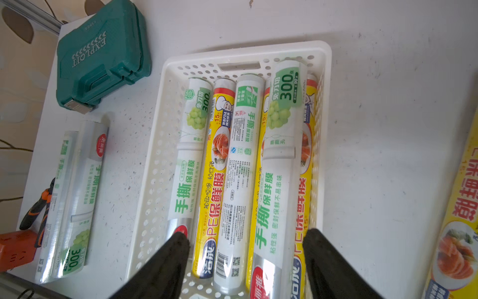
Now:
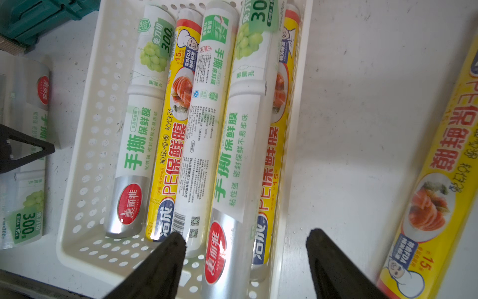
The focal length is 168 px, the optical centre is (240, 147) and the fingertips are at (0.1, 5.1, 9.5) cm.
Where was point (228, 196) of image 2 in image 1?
[269, 245]
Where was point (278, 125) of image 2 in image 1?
[305, 176]
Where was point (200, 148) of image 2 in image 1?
[238, 196]
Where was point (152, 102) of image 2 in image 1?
[196, 154]
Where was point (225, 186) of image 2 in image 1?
[265, 236]
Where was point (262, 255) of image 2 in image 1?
[297, 295]
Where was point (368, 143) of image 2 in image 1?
[390, 189]
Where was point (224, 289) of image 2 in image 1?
out of view
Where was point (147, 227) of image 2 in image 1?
[193, 264]
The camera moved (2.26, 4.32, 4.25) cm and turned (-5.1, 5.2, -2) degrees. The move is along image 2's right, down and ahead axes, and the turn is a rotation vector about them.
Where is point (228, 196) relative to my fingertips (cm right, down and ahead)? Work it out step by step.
In image 1: (269, 245)
Lens distortion: small, but non-square pixels can throw off triangulation
Estimated depth ≈ 15.8 cm
Right of the camera ≈ -1.1 cm
Down from the camera ≈ 4.3 cm
Offset = (right, down, depth) − fingertips = (-1.1, 4.3, 15.8) − (0.1, 5.1, 9.5) = (-1.2, -0.8, 6.3) cm
Is that point where the fingertips would close? no
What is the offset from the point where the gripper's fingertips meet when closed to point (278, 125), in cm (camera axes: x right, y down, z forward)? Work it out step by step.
In image 1: (305, 176)
Lens distortion: small, but non-square pixels can throw off triangulation
Estimated depth ≈ 19.6 cm
Right of the camera ≈ 4.4 cm
Down from the camera ≈ -2.3 cm
Offset = (right, down, depth) − fingertips = (4.4, -2.3, 19.6) − (0.1, 5.1, 9.5) = (4.3, -7.4, 10.1) cm
Is that point where the fingertips would close? no
